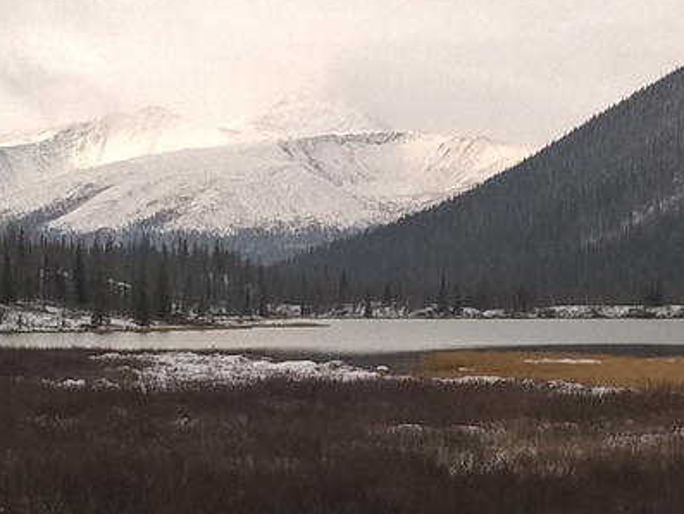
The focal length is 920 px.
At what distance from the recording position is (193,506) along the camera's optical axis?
12215mm

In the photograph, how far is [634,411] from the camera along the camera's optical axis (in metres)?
29.6

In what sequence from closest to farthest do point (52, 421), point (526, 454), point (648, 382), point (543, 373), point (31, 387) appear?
1. point (526, 454)
2. point (52, 421)
3. point (31, 387)
4. point (648, 382)
5. point (543, 373)

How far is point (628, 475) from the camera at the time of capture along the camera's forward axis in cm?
1576

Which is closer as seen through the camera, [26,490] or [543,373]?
[26,490]

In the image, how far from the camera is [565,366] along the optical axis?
2403 inches

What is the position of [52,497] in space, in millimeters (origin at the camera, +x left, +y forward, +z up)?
(3931, 12617, -3268)

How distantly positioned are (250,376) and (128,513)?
102 feet

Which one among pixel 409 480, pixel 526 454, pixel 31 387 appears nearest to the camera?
pixel 409 480

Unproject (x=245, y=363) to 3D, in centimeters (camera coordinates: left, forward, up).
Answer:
(577, 5534, -635)

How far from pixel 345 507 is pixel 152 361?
1804 inches

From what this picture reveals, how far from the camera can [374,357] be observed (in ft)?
250

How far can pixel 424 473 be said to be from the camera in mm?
15347

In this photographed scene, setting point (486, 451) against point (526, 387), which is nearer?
point (486, 451)

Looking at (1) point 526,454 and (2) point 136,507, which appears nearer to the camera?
(2) point 136,507

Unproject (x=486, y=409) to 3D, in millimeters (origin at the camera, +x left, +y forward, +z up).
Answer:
(-4726, 29992, -4981)

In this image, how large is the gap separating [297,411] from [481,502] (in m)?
16.1

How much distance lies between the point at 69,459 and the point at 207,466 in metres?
2.36

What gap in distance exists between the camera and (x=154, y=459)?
52.4ft

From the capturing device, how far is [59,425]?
22504 mm

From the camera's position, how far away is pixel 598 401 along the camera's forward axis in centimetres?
3229

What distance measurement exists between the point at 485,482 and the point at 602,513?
8.21 ft

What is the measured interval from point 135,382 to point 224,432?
750 inches
